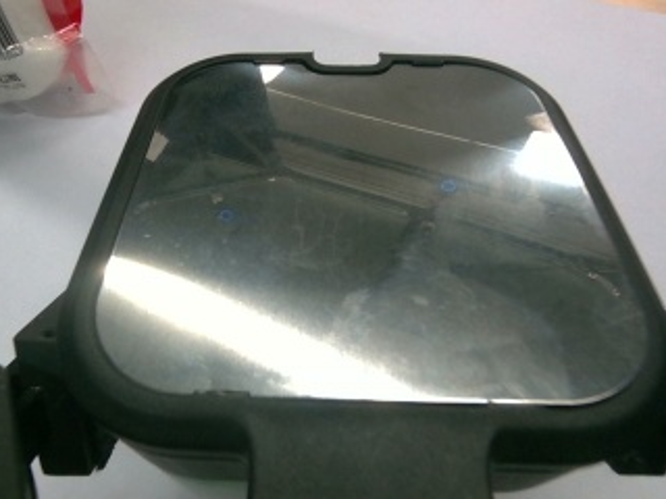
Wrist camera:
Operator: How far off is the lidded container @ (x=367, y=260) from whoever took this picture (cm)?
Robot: Estimated at 7.6 centimeters.
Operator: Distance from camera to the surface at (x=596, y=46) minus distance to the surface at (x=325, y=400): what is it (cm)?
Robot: by 20.0 centimeters
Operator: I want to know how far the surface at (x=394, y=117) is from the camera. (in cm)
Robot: It's about 9.8 centimeters away.
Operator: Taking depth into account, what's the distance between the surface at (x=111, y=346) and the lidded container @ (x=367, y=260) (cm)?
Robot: About 4.2 centimeters.
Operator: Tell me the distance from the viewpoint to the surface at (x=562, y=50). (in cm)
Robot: 25.8 centimeters or so.
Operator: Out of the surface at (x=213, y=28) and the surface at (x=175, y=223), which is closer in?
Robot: Looks like the surface at (x=175, y=223).
